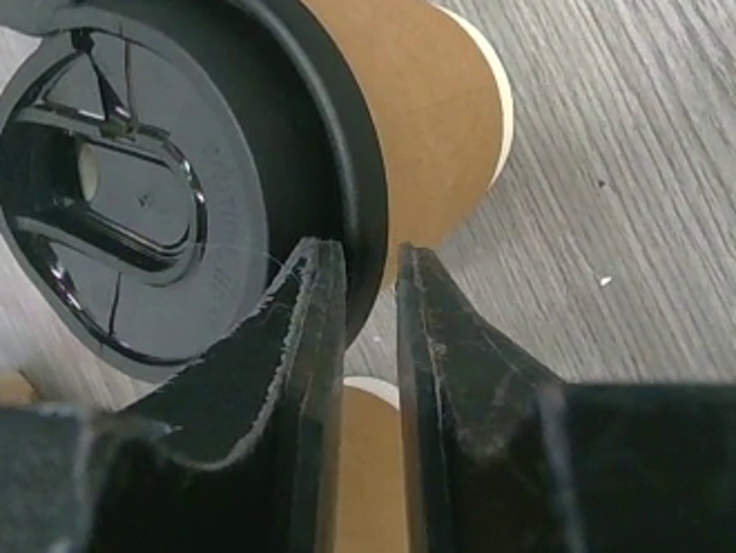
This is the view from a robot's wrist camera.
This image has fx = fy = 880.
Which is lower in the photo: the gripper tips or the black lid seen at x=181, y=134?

the gripper tips

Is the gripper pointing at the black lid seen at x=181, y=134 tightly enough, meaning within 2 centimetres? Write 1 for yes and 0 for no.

0

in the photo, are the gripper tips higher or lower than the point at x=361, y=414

higher

